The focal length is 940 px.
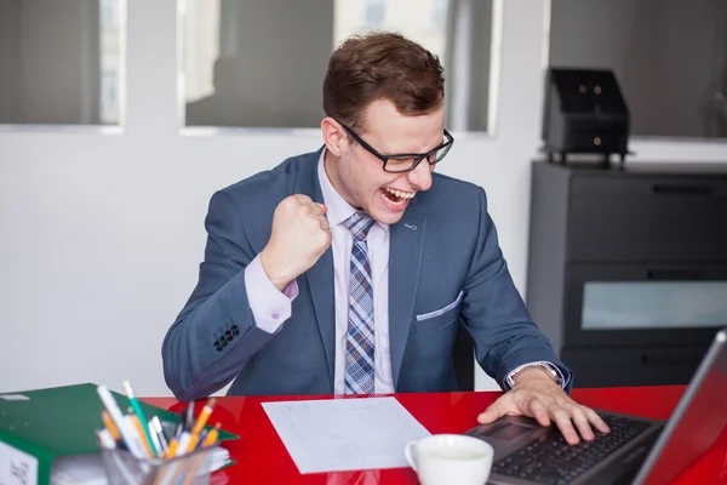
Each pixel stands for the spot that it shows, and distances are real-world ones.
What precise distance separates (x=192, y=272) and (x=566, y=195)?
4.78ft

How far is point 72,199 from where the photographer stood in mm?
3521

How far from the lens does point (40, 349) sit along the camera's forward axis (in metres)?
3.59

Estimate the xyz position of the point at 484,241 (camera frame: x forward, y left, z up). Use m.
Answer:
(2.08, -0.27, 0.00)

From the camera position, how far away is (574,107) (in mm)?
3631

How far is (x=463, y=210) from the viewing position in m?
2.10

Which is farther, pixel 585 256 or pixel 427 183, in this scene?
pixel 585 256

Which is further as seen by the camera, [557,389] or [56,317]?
[56,317]

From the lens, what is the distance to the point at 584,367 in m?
3.56

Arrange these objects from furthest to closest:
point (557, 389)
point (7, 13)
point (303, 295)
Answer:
1. point (7, 13)
2. point (303, 295)
3. point (557, 389)

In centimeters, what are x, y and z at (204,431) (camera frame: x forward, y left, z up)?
(114, 19, -23)

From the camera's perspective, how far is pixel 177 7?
11.5ft

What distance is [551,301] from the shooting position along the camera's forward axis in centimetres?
363

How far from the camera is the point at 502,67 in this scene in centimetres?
378

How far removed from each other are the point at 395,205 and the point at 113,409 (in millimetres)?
928

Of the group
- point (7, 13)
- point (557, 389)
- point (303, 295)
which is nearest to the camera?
point (557, 389)

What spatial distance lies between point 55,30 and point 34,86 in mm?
221

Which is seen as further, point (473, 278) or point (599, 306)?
point (599, 306)

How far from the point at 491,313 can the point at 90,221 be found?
204 centimetres

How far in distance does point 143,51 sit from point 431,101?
193 cm

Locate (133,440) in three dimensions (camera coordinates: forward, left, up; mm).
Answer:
(1100, 269, -232)

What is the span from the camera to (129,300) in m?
3.62

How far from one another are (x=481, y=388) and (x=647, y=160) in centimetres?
120
